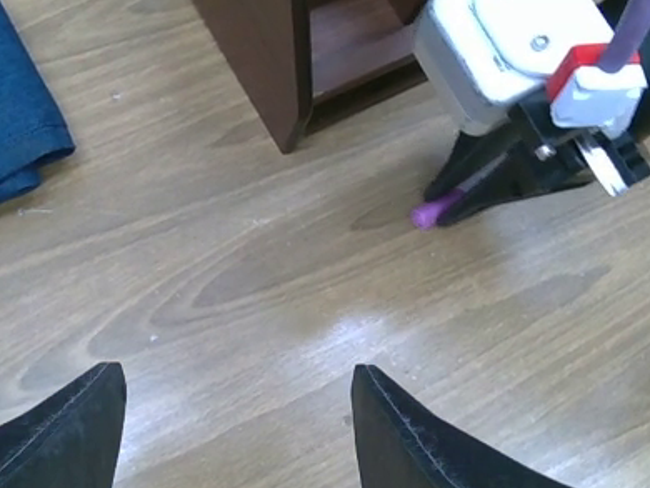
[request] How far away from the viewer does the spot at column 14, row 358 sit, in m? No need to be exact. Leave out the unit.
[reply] 0.30
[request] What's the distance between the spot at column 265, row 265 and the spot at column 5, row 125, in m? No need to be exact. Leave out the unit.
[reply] 0.14
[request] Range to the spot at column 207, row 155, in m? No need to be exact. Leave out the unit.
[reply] 0.36
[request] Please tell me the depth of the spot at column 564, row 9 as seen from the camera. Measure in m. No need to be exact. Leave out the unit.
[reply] 0.20
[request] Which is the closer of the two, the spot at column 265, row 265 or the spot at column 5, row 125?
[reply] spot at column 5, row 125
